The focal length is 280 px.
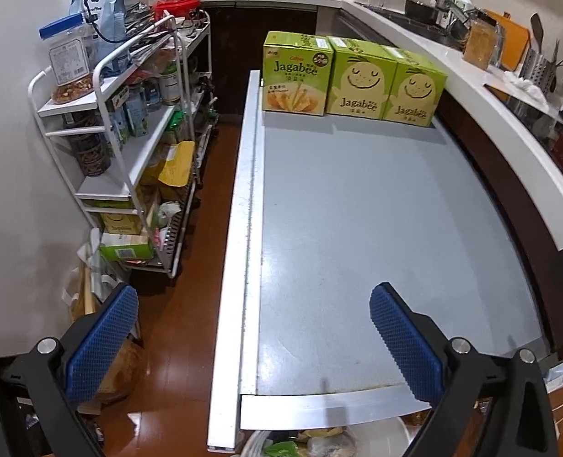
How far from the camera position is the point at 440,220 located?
318 mm

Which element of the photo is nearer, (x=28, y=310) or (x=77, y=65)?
(x=77, y=65)

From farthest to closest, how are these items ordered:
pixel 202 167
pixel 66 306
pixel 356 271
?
pixel 202 167 → pixel 66 306 → pixel 356 271

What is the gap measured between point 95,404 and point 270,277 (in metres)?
0.838

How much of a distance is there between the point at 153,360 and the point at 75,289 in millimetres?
380

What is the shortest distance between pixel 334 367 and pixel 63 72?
1.988ft

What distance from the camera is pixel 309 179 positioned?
1.117ft

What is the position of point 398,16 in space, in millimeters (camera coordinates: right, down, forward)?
(535, -887, 872)

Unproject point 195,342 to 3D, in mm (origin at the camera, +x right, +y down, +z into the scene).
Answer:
(-281, 390, 869)

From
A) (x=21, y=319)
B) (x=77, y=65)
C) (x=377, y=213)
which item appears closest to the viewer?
(x=377, y=213)

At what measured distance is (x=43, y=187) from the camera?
454mm

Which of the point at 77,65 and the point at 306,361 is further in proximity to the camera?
the point at 77,65

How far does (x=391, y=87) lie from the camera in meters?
0.397

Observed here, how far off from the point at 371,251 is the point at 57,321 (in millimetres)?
711

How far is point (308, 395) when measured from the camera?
0.194m

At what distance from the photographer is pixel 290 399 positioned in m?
0.188

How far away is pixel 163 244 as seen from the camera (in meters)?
0.840

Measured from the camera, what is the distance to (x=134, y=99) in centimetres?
63.5

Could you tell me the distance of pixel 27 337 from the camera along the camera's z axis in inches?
15.27

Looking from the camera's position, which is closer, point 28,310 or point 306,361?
point 306,361

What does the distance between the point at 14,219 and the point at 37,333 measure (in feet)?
0.885

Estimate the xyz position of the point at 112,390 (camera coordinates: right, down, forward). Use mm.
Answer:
(-468, 480, 604)

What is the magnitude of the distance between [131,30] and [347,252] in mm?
717
